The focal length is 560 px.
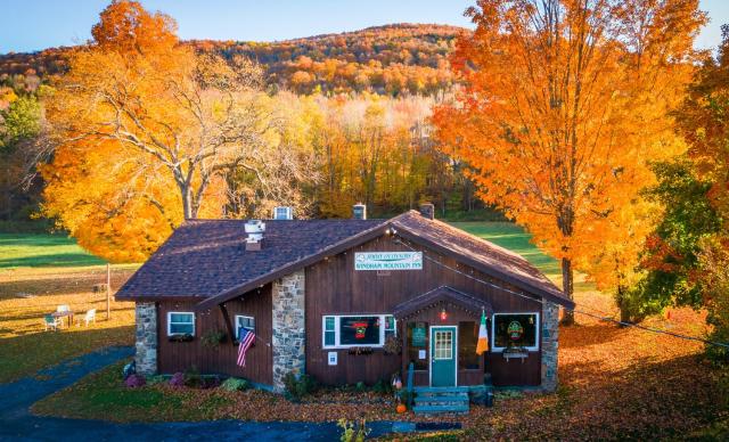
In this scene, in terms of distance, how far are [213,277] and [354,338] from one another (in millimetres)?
5171

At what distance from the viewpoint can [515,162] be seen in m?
20.4

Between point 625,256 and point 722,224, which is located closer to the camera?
point 722,224

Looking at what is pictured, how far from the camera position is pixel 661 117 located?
18.9m

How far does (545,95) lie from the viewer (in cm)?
2014

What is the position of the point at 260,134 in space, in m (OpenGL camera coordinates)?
(-5.29, 4.37, -28.25)

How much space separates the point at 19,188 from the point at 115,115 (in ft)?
167

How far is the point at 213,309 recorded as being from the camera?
18.2m

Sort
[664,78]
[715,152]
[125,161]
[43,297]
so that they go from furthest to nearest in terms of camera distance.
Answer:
[43,297]
[125,161]
[664,78]
[715,152]

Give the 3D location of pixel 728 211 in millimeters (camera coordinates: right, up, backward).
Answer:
(8516, 227, -13023)

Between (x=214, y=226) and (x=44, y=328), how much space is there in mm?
10848

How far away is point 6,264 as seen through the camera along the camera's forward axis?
4838 cm

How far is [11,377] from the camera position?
18953mm

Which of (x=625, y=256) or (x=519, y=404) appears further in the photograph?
(x=625, y=256)

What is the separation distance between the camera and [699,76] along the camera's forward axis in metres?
16.0

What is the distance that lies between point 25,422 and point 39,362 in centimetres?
612

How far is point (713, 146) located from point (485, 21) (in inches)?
361

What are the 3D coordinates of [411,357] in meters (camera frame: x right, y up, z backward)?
(1.44, -4.14, -16.92)

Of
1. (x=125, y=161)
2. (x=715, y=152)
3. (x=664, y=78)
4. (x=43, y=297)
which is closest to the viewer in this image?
(x=715, y=152)

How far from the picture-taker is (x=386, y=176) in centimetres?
6794

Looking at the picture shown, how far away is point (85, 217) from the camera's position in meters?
27.6

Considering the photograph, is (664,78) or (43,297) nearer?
(664,78)

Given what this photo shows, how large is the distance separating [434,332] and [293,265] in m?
4.59
